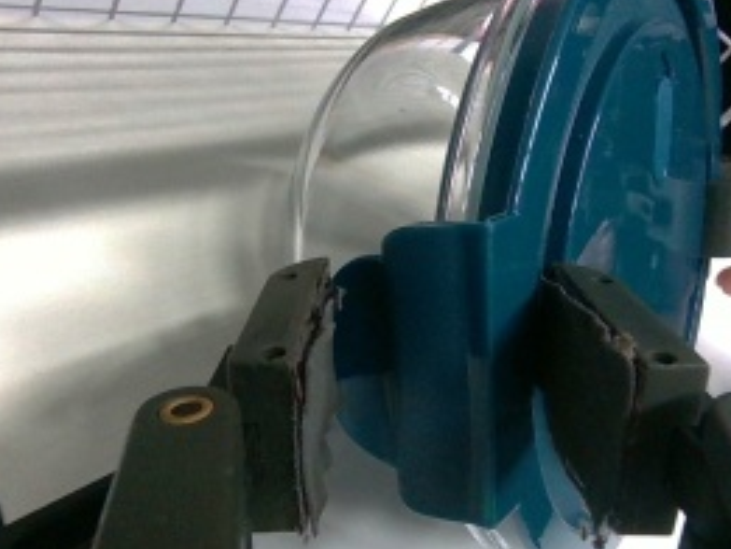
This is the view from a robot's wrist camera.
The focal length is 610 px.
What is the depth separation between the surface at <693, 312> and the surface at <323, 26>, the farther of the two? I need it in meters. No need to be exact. Roughly 0.11 m.
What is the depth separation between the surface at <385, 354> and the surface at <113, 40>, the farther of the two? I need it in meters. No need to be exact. Roughly 0.11 m.
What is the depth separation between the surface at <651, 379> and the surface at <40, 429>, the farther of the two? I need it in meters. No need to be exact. Roughly 0.06 m.
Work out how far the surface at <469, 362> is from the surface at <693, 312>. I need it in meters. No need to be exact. Somewhere around 0.14 m.
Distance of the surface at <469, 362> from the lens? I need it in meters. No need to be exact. Around 0.09 m.
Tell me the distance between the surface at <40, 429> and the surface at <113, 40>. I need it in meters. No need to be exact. It comes to 0.14 m.
